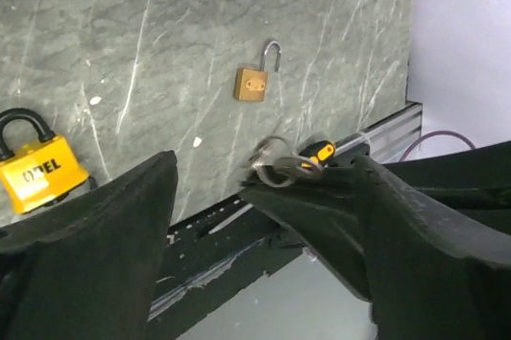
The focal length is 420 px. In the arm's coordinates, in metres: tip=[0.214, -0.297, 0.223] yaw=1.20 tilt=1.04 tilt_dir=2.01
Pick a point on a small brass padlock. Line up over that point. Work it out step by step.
Small brass padlock: pixel (252, 82)
Spot straight below the gripper: (40, 93)
Gap right in the picture: about 0.189 m
Gap up in the picture: about -0.008 m (measured in the arm's xy plane; from this camera angle, the point appears above the landing spot)
Picture right, in the arm's axes = (cos(yaw), sin(yaw)) = (cos(1.20), sin(1.20)) = (0.362, 0.932)
Picture up, in the arm's axes = (-sin(yaw), cos(yaw)) = (-0.932, 0.362)
Move = gap right * picture right + gap up * picture up = 0.189 * (0.362, 0.932) + (-0.008) * (-0.932, 0.362) = (0.076, 0.173) m
New position = tip + move = (0.214, -0.297) + (0.076, 0.173) = (0.290, -0.124) m
Distance to move = sqrt(0.076^2 + 0.173^2) = 0.189 m
Lined up before moving (within 0.02 m)? 0.189 >= 0.02, so no
